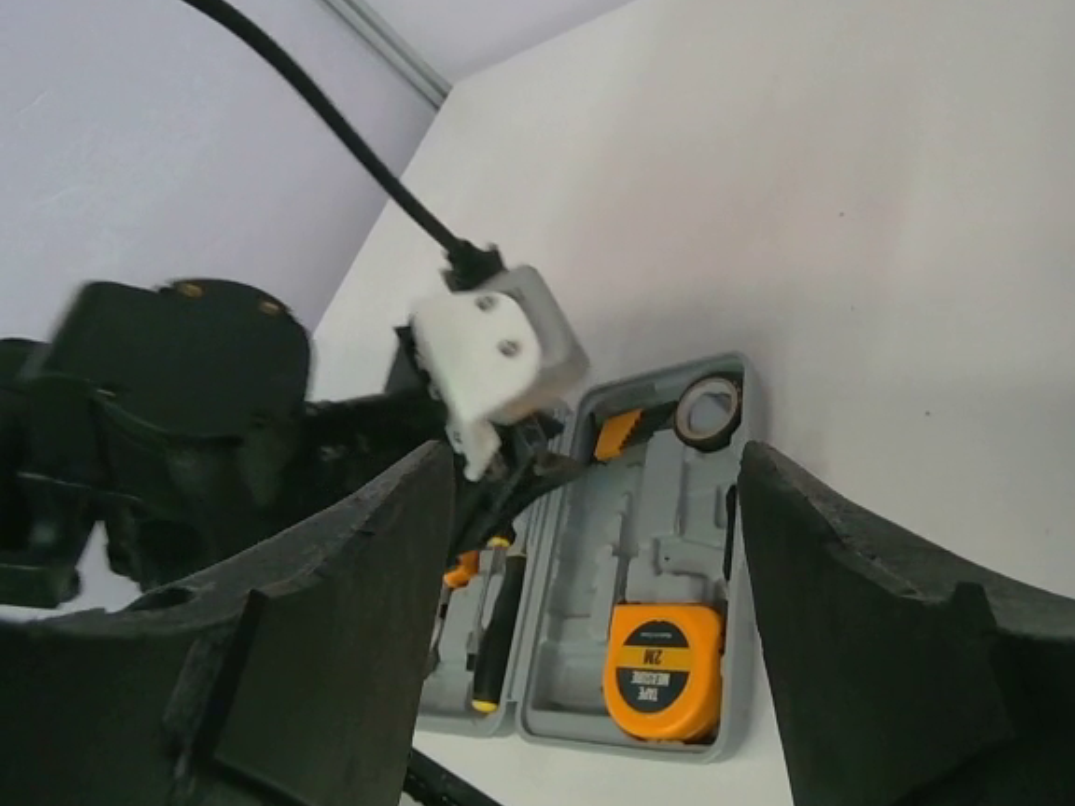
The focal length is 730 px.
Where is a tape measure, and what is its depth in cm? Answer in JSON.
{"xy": [661, 683], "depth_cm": 31.6}
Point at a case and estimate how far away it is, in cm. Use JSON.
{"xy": [644, 530], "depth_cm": 37.5}
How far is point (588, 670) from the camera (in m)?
0.367
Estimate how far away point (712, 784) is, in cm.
30.8
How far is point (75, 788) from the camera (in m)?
0.047
